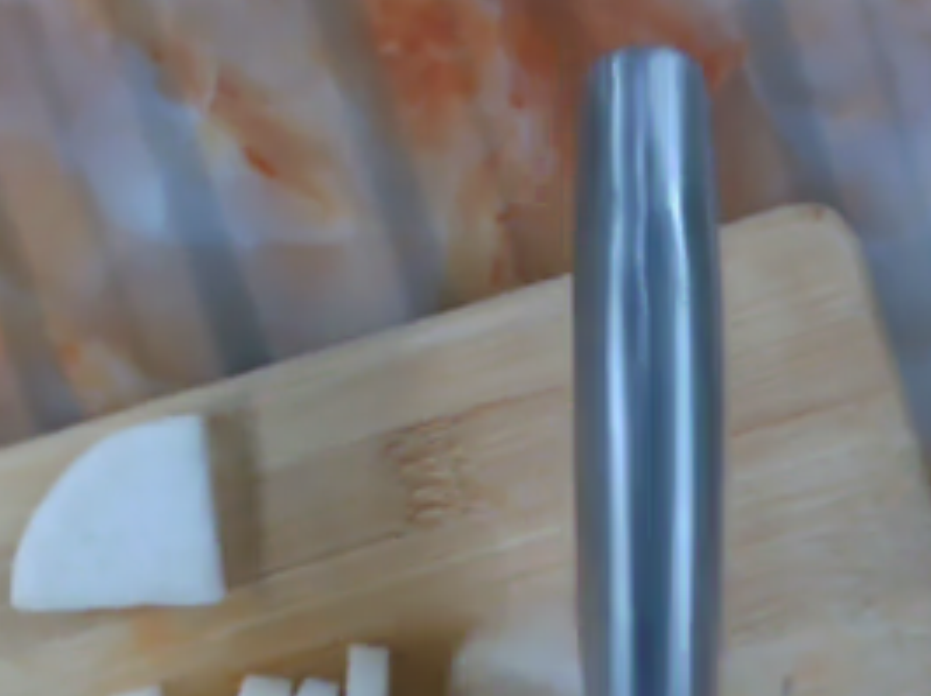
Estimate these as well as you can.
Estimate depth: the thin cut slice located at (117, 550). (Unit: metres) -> approximately 0.301 m
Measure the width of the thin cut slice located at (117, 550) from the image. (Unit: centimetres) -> approximately 3.4 cm
